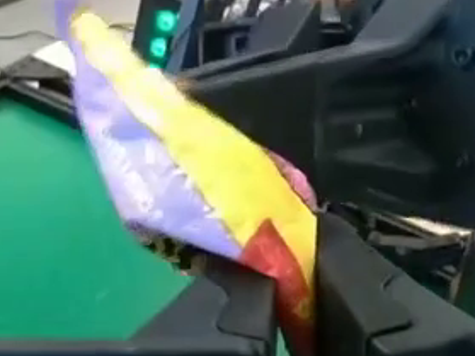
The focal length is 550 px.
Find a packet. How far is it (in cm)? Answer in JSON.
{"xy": [210, 196], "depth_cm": 8.7}
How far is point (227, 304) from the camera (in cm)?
6.5
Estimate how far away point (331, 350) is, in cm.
7.2
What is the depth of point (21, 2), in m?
2.94
